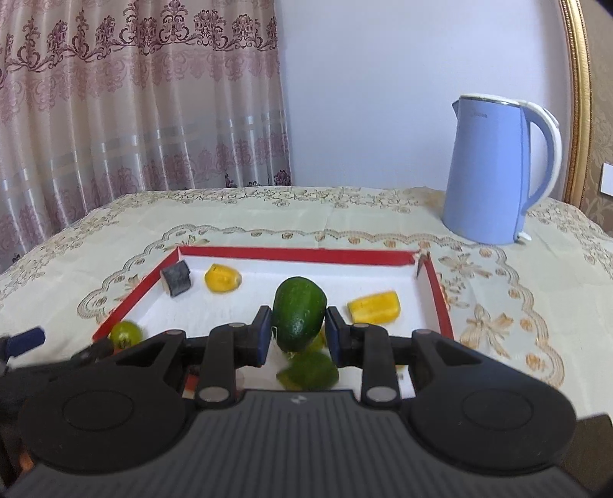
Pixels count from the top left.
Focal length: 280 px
**Question:** Between point 444,225 and point 247,143, which is nearer the lens?
**Answer:** point 444,225

**Question:** Under 400 mm from the camera, point 337,36? Return a boolean.
**Answer:** false

**Question:** Measured from the camera, is point 100,248 farther than point 153,207? Return a boolean.
**Answer:** false

**Question:** Which lies at a shorter distance from the camera: point 396,343 or point 58,205?
**Answer:** point 396,343

